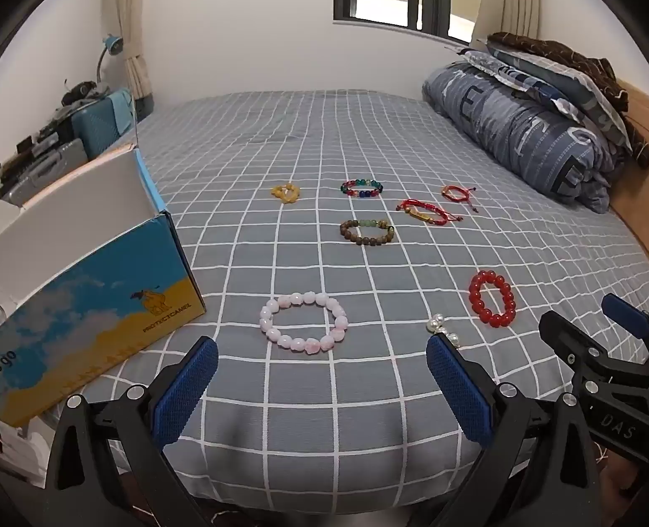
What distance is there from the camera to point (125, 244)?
0.136 metres

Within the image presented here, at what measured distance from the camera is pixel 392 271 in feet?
0.887

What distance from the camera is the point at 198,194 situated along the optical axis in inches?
15.33

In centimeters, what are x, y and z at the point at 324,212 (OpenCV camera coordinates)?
(-0.1, -7.0, 34.8)

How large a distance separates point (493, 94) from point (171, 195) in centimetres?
97.9

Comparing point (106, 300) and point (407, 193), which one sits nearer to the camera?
point (106, 300)

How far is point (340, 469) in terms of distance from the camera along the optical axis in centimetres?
13.4

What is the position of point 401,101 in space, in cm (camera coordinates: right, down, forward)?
(35.7, -75.5, 98.5)

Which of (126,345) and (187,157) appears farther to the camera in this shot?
(187,157)

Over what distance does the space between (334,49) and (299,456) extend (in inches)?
53.18

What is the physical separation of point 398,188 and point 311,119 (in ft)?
1.826

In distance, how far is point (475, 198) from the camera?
0.423 metres

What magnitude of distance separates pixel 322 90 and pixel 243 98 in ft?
1.215

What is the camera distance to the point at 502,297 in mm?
253

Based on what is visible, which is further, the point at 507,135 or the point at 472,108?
the point at 472,108

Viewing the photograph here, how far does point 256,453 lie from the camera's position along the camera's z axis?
0.455ft

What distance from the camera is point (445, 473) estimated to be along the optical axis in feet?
0.408
